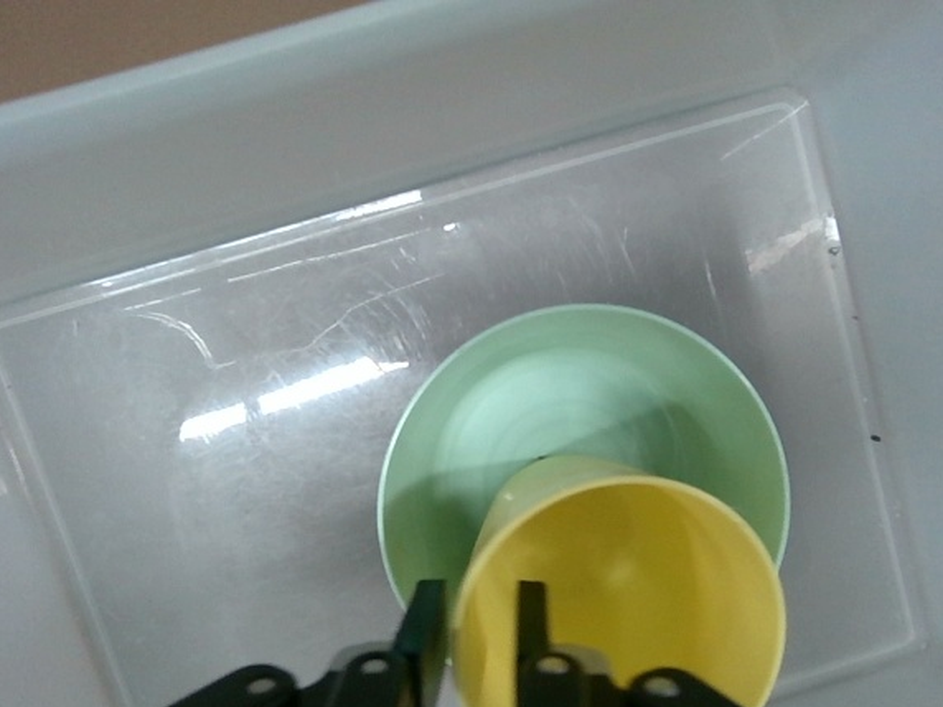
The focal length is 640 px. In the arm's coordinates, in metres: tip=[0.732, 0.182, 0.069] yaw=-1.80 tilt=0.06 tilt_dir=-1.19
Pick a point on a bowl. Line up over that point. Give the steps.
Bowl: pixel (564, 404)
Where the gripper would land: (479, 644)
Error right in the picture ≈ 0.031 m
Error up in the picture ≈ 0.057 m
Picture right, in the arm's axes = (cos(yaw), sin(yaw)) = (cos(-1.80), sin(-1.80)) = (-0.227, -0.974)
Picture up, in the arm's axes = (-sin(yaw), cos(yaw)) = (0.974, -0.227)
Move = error right × picture right + error up × picture up = 0.031 × (-0.227, -0.974) + 0.057 × (0.974, -0.227) = (0.048, -0.043) m
Target = tip + move = (0.732, 0.182) + (0.048, -0.043) = (0.780, 0.139) m
Length of the move = √(0.048² + (-0.043)²) = 0.064 m
Lined up already (within 0.02 m)? 0.064 ≥ 0.02, so no
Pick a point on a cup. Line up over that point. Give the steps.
Cup: pixel (647, 612)
Where the gripper would land: (479, 644)
Error right in the picture ≈ 0.052 m
Error up in the picture ≈ -0.006 m, after correcting for the viewing angle (in raw pixels, the point is above the landing spot)
Picture right, in the arm's axes = (cos(yaw), sin(yaw)) = (cos(-1.80), sin(-1.80)) = (-0.227, -0.974)
Picture up, in the arm's axes = (-sin(yaw), cos(yaw)) = (0.974, -0.227)
Move = error right × picture right + error up × picture up = 0.052 × (-0.227, -0.974) + (-0.006) × (0.974, -0.227) = (-0.018, -0.049) m
Target = tip + move = (0.732, 0.182) + (-0.018, -0.049) = (0.714, 0.133) m
Length of the move = √((-0.018)² + (-0.049)²) = 0.052 m
Lined up already (within 0.02 m)? 0.052 ≥ 0.02, so no
